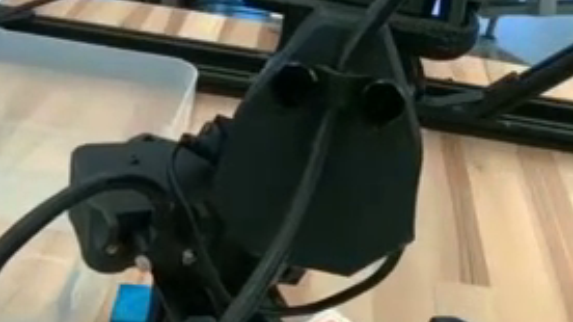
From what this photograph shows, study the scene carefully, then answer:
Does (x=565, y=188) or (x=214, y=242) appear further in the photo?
(x=565, y=188)

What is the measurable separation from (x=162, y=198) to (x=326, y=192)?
0.256 feet

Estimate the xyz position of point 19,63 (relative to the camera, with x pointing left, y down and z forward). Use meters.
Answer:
(0.229, -0.083, 0.582)

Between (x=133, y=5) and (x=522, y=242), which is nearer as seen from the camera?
(x=522, y=242)

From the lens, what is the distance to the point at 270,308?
284 millimetres

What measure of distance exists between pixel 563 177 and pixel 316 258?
19.19 inches

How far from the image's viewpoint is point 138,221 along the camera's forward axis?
252 millimetres

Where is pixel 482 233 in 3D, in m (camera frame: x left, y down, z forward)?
(-0.158, 0.059, 0.542)

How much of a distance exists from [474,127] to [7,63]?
0.435m

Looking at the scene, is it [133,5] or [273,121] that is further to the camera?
[133,5]

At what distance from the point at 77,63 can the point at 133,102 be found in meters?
0.057

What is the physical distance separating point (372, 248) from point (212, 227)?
3.14 inches

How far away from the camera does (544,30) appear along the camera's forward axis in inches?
106.61

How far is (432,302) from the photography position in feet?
1.538

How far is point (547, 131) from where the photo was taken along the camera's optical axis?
26.14 inches

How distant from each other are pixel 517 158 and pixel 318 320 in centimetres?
31.5

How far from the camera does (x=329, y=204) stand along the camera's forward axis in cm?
20.3

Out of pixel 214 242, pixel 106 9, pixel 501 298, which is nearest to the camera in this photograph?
pixel 214 242

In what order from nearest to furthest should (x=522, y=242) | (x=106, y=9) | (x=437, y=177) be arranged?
(x=522, y=242) → (x=437, y=177) → (x=106, y=9)

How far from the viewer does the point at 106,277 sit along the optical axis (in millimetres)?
439

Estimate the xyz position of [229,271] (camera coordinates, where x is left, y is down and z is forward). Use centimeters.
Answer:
(2.4, 4.6, 27.6)

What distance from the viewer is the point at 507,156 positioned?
2.124ft

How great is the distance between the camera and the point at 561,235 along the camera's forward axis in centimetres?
55.3
